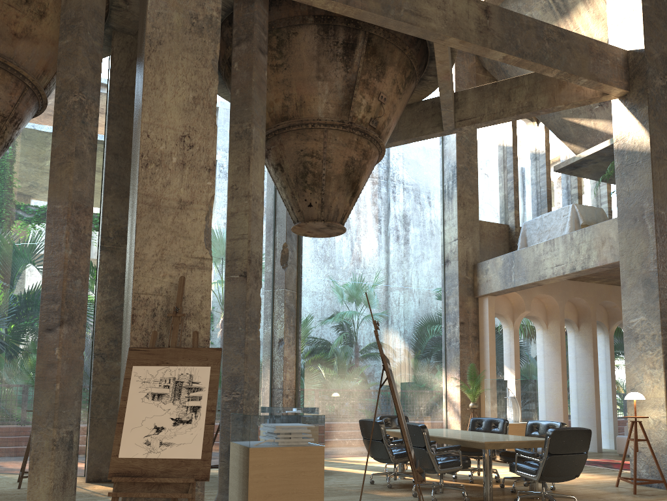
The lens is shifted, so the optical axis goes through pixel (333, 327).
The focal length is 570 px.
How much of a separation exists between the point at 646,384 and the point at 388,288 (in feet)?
153

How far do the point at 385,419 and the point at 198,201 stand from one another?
18.1 ft

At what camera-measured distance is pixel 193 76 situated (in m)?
4.92

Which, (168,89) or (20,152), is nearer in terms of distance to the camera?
(168,89)

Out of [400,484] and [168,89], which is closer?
[168,89]

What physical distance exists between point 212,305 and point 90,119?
3947cm

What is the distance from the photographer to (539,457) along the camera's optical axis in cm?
719

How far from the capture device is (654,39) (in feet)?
27.5

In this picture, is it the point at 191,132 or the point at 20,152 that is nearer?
the point at 191,132

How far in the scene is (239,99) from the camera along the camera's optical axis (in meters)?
6.71

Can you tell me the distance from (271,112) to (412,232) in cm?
4936

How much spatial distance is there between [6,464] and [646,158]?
34.0 meters

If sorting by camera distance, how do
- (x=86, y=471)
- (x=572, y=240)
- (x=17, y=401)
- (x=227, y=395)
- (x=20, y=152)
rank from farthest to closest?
(x=20, y=152), (x=17, y=401), (x=572, y=240), (x=86, y=471), (x=227, y=395)

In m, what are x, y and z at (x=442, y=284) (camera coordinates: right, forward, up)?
(9.01, 47.26, 3.62)

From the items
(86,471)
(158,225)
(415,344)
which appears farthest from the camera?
(415,344)

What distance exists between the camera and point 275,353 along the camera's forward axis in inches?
425

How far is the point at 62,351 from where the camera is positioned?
18.3 ft

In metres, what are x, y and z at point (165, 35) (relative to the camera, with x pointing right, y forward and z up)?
(-1.42, 4.86, 2.48)

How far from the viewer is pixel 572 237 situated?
9840mm

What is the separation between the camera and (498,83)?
9.39m

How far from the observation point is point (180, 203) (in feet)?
15.6

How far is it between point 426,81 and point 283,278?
4.24 m

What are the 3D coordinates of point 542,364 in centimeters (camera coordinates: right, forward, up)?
(1784, 4891, -310)
